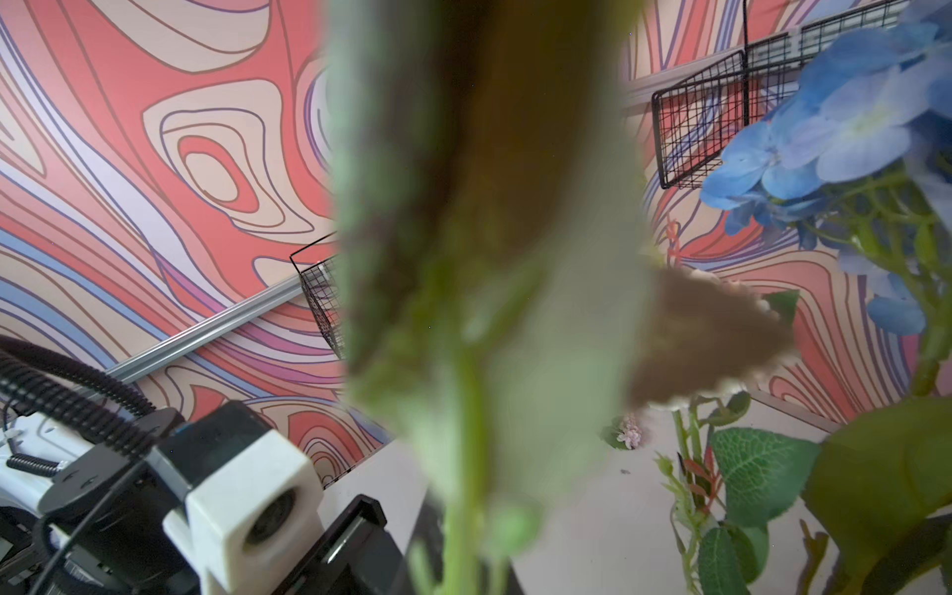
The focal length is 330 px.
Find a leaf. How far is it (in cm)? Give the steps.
Position in the image: (765, 461)
Edges: (745, 526), (769, 432)
Apparent size = sqrt((769 - 745)^2 + (526 - 432)^2) = 97 px
Real size ≈ 3.8 cm
Distance from the camera = focal length * real size / apparent size = 330 * 3.8 / 97 = 12.9 cm
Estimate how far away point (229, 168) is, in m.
0.548
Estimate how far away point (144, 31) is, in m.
0.468
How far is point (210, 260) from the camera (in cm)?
56.8
